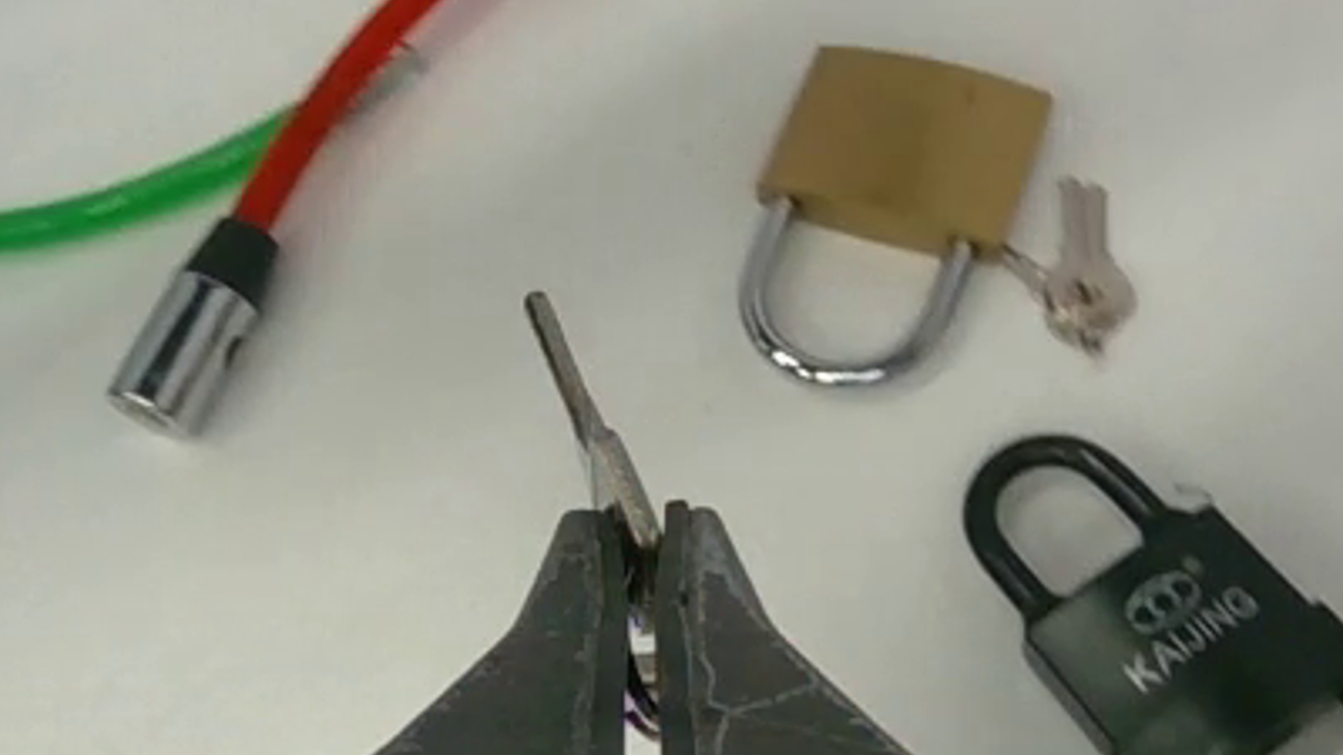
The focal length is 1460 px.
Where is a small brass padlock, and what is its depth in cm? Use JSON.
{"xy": [904, 152], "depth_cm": 38.3}
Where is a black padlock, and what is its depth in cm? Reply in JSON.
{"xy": [1190, 656], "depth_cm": 29.9}
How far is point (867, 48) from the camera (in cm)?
42.1
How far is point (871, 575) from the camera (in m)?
0.346
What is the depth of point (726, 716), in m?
0.091
